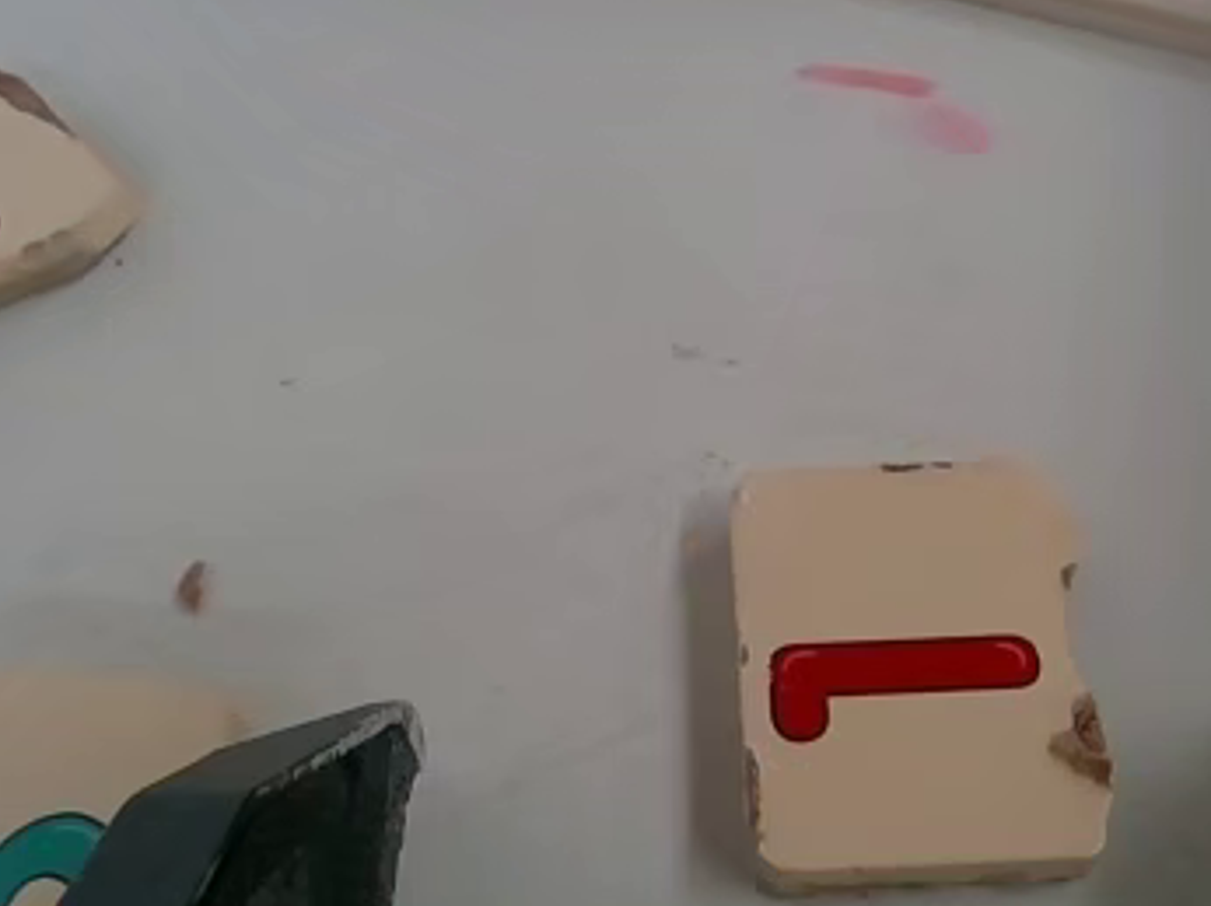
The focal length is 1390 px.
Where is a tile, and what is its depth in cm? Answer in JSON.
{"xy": [922, 739], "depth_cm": 10.2}
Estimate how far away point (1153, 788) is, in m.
0.11
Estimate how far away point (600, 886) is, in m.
0.10
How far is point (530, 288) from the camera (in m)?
0.13
